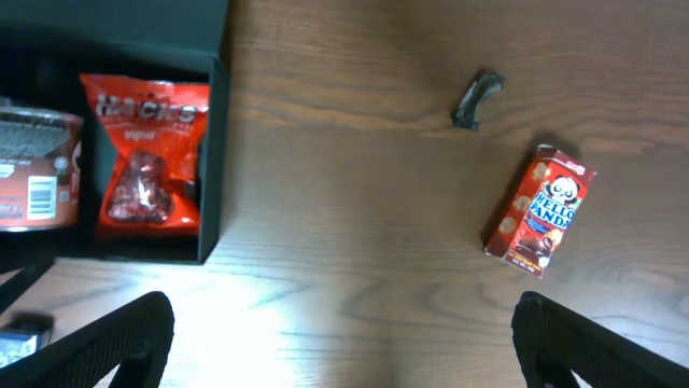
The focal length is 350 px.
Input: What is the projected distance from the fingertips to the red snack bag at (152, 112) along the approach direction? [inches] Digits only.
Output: 10
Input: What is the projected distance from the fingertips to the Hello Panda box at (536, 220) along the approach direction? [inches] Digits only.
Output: 11
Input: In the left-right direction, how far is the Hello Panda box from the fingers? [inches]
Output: right by 9
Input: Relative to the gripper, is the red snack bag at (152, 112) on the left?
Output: yep
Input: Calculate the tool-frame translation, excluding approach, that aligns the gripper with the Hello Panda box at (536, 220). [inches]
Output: right by 9, down by 5
